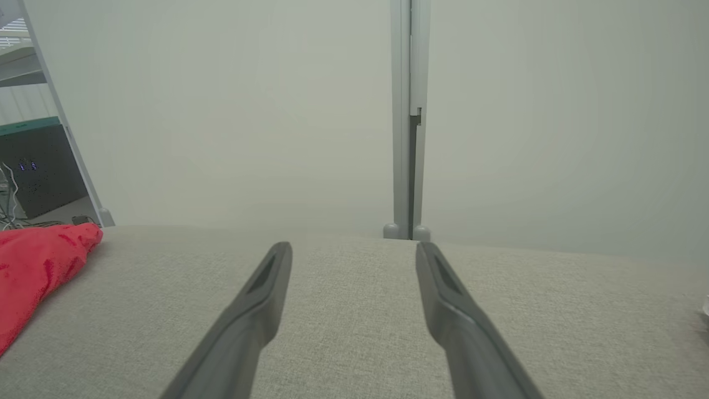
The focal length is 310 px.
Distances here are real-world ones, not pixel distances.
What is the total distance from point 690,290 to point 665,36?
43.8 cm

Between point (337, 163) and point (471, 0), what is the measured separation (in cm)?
38.9

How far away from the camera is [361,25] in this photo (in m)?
0.606

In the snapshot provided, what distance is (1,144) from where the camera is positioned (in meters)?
1.452

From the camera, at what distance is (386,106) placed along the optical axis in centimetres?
64.7

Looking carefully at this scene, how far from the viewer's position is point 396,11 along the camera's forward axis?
584 mm

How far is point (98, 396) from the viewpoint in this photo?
19.3 cm

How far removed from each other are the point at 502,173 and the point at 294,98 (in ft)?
1.528

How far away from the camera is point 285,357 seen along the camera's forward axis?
217 mm

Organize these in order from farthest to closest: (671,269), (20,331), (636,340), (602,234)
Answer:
(602,234) → (671,269) → (20,331) → (636,340)

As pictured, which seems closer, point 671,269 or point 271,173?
point 671,269

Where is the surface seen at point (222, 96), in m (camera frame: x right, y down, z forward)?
(-0.309, -0.241, 0.730)

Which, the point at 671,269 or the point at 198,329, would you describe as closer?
the point at 198,329

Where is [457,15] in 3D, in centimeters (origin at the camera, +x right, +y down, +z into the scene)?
(17.9, -32.1, 56.0)

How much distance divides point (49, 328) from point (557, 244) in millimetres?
808

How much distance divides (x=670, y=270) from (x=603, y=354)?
195 millimetres

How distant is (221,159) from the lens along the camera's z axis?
0.794 meters

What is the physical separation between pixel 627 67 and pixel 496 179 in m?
0.269

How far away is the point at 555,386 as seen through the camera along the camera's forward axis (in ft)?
0.612

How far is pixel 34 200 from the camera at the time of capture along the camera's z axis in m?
1.616

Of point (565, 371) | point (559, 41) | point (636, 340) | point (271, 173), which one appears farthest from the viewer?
point (271, 173)

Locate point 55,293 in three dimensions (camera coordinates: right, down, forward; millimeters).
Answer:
(-327, 102, 312)

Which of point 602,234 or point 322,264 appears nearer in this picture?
point 322,264
